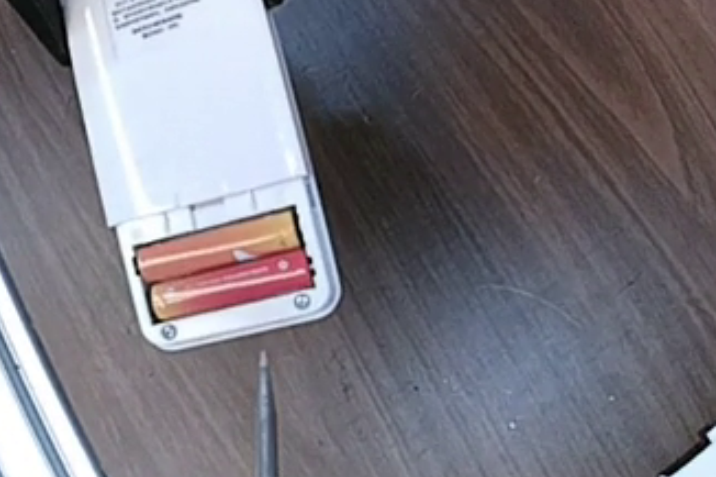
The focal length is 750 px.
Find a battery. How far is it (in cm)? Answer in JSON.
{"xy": [280, 275], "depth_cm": 18.7}
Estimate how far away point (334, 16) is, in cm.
31.2
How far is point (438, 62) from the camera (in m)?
0.302
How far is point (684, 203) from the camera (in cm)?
27.5
